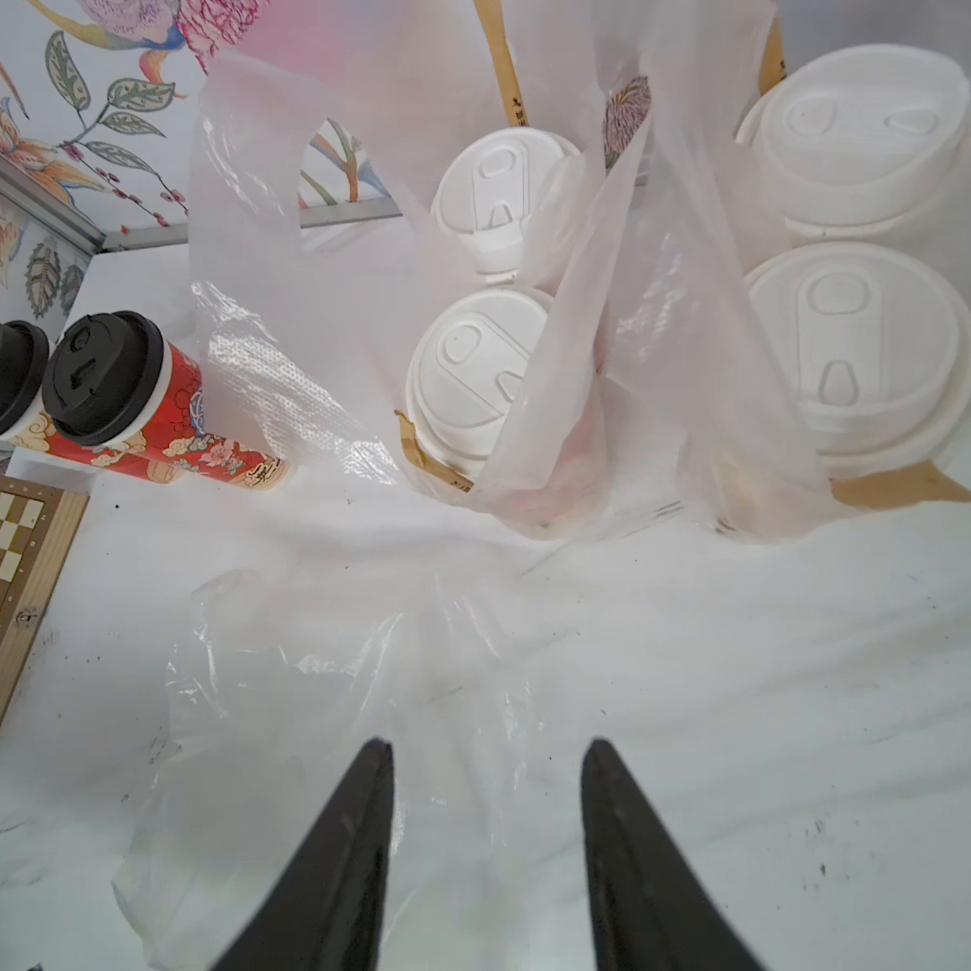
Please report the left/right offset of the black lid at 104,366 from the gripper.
left by 23.9 centimeters

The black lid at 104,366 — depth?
approx. 33.9 centimeters

